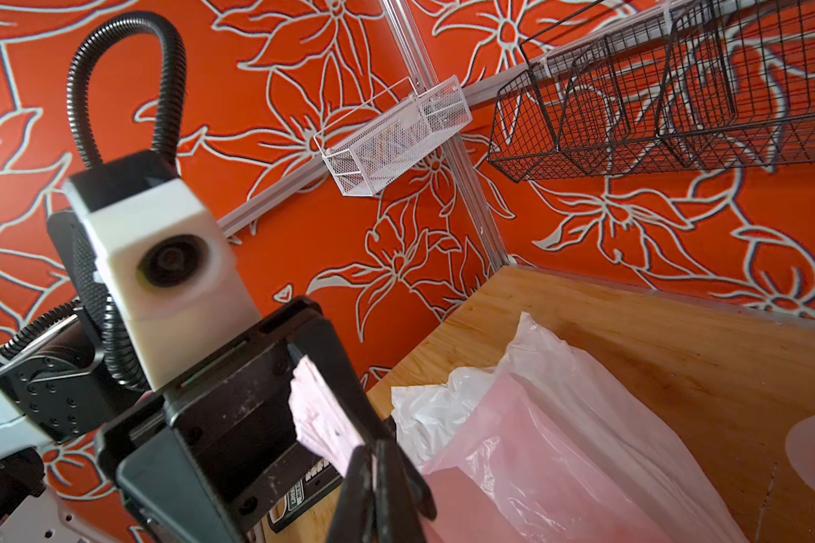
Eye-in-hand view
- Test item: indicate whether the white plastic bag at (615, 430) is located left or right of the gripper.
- Right
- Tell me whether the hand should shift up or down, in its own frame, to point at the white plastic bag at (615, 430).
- Down
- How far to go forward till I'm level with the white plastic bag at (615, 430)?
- Roughly 23.4 cm
